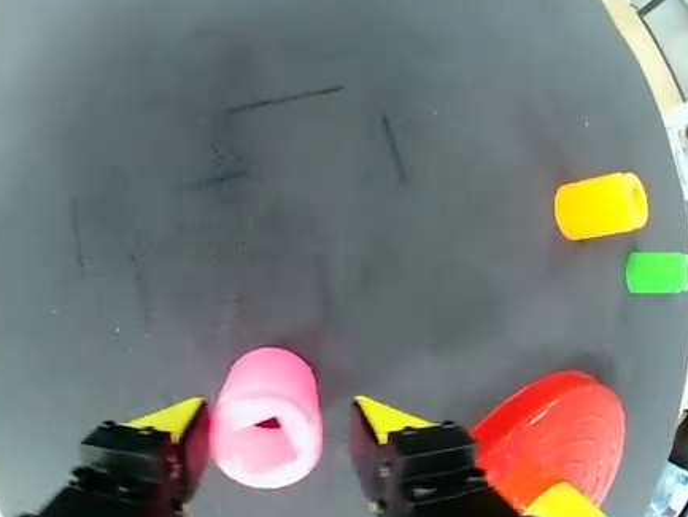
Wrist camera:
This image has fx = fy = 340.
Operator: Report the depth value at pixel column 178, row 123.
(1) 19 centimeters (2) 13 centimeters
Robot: (2)
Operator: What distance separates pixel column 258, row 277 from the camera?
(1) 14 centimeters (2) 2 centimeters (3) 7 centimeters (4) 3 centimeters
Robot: (1)
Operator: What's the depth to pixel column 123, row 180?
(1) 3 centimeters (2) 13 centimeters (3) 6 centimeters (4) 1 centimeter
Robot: (2)
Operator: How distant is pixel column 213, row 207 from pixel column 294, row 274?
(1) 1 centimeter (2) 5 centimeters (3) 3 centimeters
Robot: (2)
